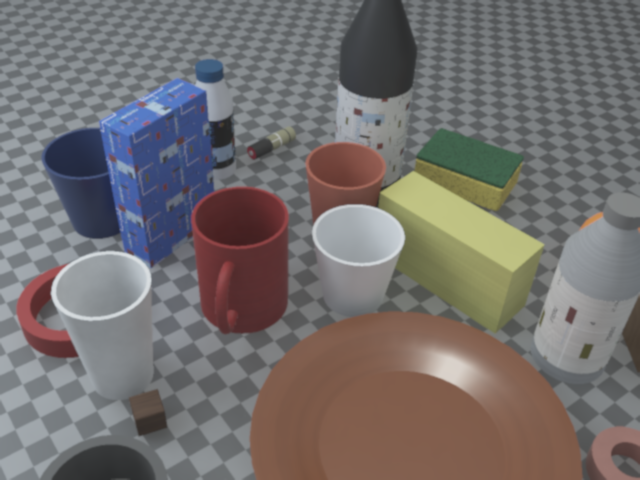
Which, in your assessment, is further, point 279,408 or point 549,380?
point 549,380

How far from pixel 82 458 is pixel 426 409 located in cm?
27.9

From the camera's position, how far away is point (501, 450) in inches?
23.66

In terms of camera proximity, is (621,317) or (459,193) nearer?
(621,317)

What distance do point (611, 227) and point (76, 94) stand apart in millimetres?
721

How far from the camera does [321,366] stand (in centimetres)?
64.8

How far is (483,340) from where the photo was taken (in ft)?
2.189

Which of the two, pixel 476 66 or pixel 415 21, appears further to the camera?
pixel 415 21

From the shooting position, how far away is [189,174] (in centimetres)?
73.6

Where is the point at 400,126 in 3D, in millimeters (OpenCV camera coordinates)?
(83, -116, 757)

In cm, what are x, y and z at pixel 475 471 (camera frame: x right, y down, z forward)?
(12.3, 18.4, 58.6)

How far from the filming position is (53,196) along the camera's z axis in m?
0.831

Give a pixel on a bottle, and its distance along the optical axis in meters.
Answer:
(591,295), 0.589 meters

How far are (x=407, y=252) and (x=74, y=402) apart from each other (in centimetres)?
33.9

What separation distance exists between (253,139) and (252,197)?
0.259 metres

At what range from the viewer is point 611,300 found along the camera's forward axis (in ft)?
1.925

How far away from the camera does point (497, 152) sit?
33.75 inches

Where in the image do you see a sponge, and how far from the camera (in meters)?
(469,168), 0.832 meters

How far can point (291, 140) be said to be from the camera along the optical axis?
919mm
